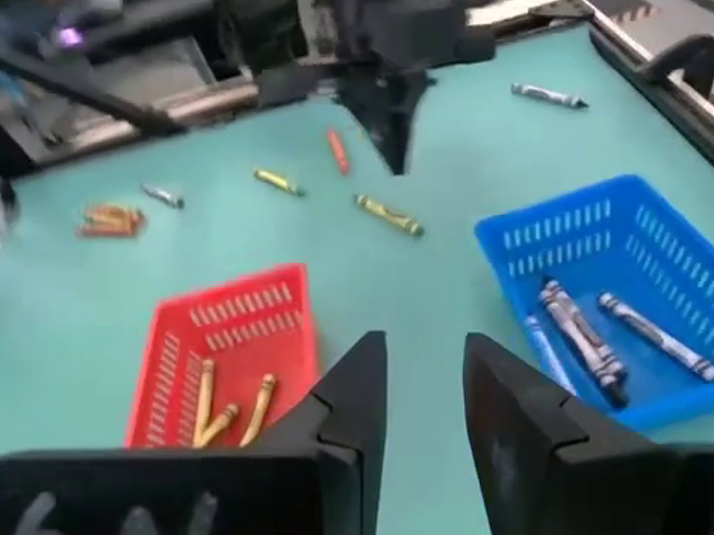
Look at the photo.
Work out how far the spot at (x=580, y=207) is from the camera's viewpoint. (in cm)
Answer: 32.4 centimetres
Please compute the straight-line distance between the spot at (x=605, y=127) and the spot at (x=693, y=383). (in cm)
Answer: 27.0 centimetres
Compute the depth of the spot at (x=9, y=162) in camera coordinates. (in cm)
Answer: 65.2 centimetres
